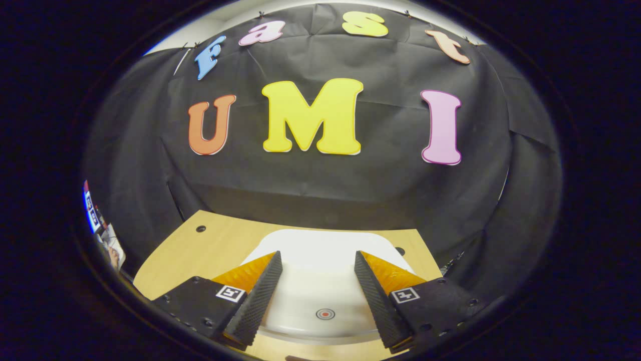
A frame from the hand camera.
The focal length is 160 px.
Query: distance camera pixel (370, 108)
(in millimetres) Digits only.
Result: 442
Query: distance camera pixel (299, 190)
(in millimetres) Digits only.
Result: 602
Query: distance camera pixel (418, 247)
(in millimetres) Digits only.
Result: 531
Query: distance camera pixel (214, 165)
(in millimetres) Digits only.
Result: 590
